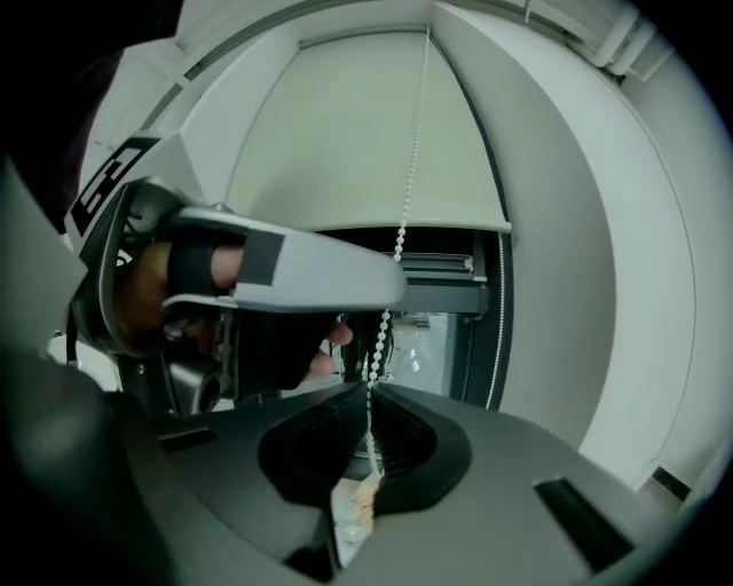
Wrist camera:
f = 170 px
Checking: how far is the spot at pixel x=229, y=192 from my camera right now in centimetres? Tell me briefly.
Roughly 42.9 cm from the viewpoint.
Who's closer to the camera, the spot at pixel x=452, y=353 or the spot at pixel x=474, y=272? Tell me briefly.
Should be the spot at pixel x=474, y=272.
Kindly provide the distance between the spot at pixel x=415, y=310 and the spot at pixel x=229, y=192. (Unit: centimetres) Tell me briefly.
The distance is about 67.6 cm.
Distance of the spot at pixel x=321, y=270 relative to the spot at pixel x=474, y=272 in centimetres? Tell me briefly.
Roughly 38.4 cm.
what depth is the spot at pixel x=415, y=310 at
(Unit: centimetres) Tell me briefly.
That's 38.3 cm.
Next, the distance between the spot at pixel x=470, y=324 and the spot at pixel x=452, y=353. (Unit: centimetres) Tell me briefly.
Just about 17.2 cm.
